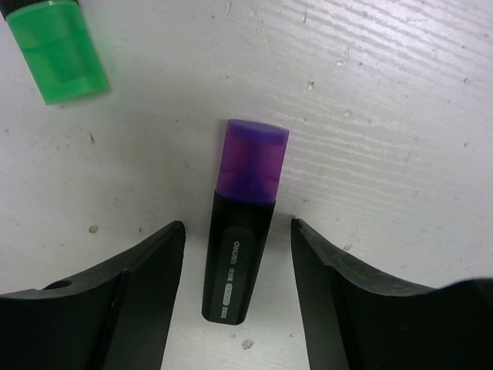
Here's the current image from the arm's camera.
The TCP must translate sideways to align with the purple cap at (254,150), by 0.8 centimetres to the right.
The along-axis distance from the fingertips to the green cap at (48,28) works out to 3.2 centimetres.
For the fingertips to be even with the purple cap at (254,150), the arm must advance 0.7 centimetres.
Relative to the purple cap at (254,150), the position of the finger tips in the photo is lower.
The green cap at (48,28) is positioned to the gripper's left.
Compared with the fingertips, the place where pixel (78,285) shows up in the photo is lower.
